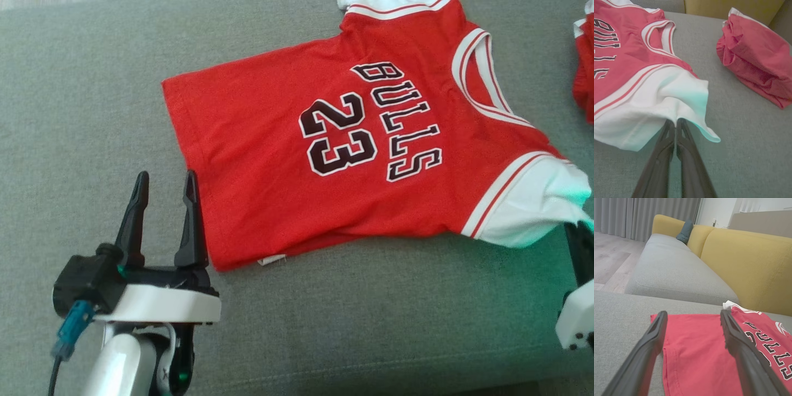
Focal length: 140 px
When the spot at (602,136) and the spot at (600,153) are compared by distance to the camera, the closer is the spot at (602,136).
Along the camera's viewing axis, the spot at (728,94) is 235 millimeters out.
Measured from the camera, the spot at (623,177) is 137 millimeters away.
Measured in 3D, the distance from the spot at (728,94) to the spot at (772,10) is 465 millimeters.
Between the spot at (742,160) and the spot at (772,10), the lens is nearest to the spot at (742,160).
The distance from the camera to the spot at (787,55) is 290 millimeters.
